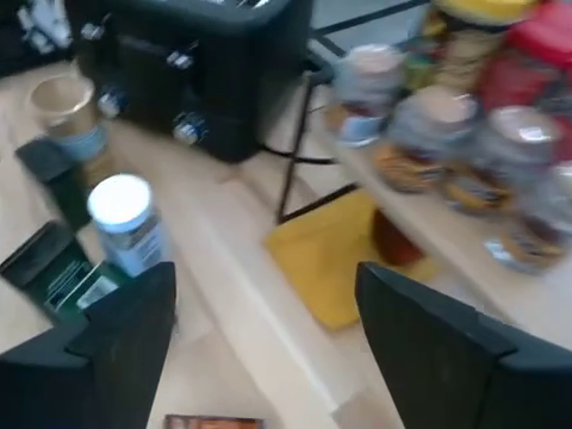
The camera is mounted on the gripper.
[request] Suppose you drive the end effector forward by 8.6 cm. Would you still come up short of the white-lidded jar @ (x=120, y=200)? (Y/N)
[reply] Y
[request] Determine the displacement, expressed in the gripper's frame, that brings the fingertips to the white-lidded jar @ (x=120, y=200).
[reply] left by 9.6 cm, down by 3.8 cm and forward by 18.0 cm
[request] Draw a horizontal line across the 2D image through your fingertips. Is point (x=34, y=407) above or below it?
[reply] below
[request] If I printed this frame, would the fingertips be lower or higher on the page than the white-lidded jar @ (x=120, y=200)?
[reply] lower
